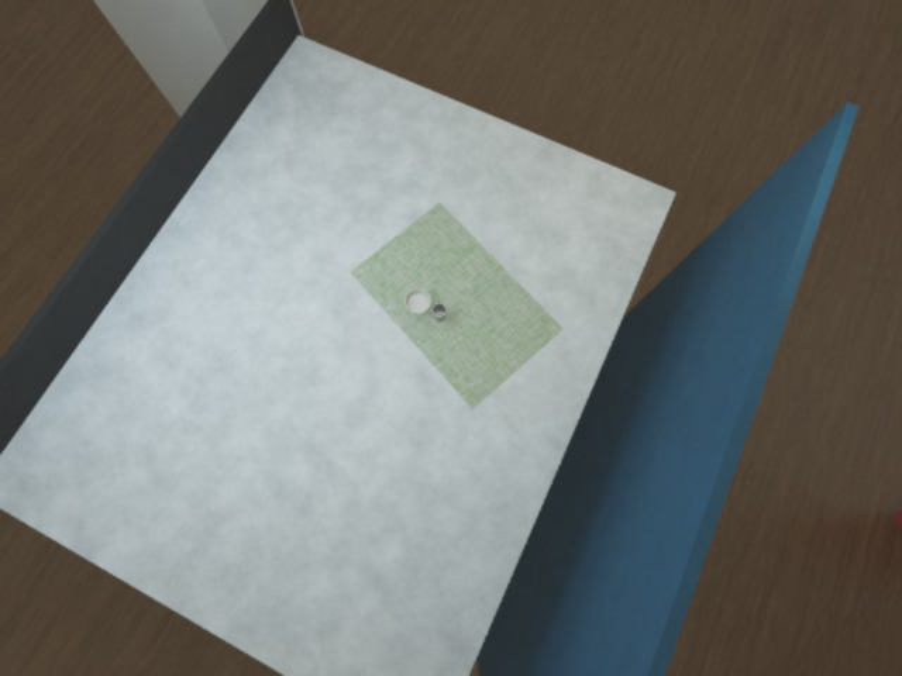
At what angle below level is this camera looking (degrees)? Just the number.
75

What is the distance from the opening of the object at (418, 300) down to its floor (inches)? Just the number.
0.7

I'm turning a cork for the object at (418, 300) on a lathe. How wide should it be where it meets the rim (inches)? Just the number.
2.2

